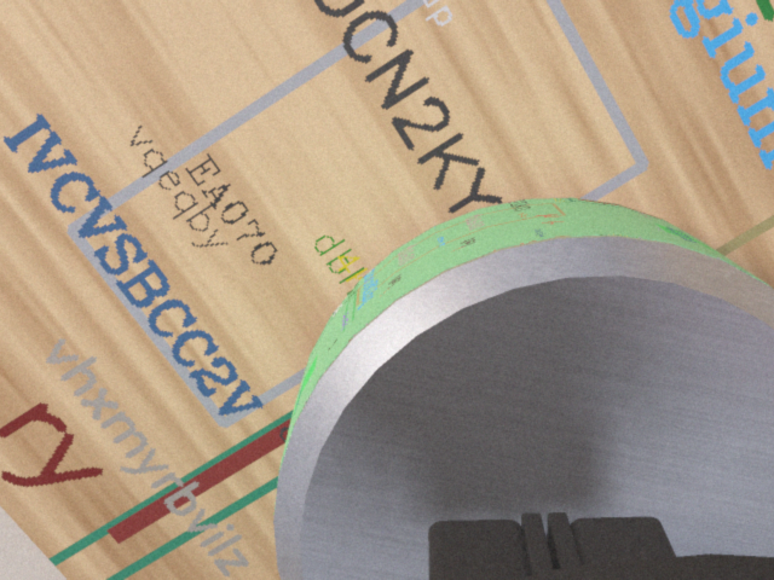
how far in front of the tool tip is the can, along the approach
Roughly is fine. Say it as you would aloud.
One centimetre
Are my finger tips less than 3 centimetres off from the surface at column 686, row 98?
No
Horizontal and vertical move so the jaws point at the can? Roughly is fine. Say it as you would aloud.
Zero centimetres right, two centimetres up
